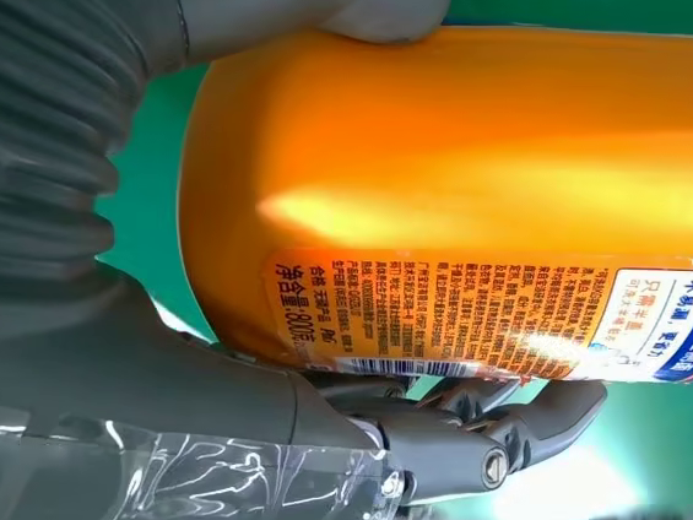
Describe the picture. A dark grey robotic hand holds a shiny orange bottle with Chinese text on it over a green surface.
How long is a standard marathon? About 42.2 kilometres
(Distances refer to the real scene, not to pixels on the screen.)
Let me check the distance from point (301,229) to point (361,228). 1.0 cm.
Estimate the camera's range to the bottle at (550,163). 8.2 cm.
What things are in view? An orange bottle with printed text and a barcode, a dark grey robotic hand with clear plastic on it, and a green surface.
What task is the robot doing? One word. Grasping
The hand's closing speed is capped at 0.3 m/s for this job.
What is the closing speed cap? 0.3 m/s
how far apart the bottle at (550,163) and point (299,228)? 4.2 cm.
